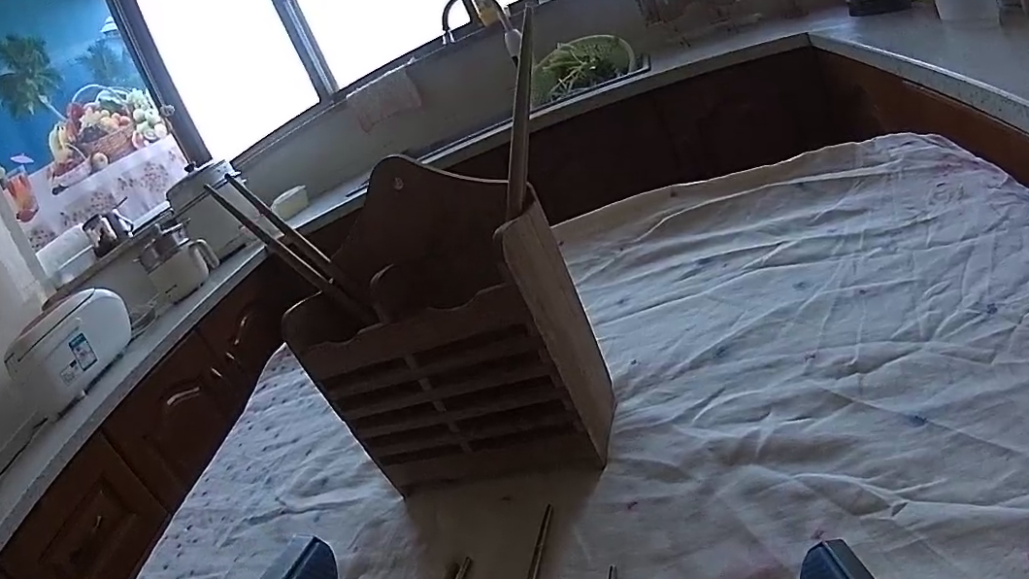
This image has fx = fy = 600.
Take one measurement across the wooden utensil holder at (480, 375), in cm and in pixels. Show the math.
True size: about 18.8 cm
Opposite edges: (373, 173), (496, 475)
Size in the image = sqrt((496 - 373)^2 + (475 - 173)^2) = 326 px
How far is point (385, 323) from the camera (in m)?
0.29
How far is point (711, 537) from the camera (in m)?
0.25
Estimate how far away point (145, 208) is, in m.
1.73
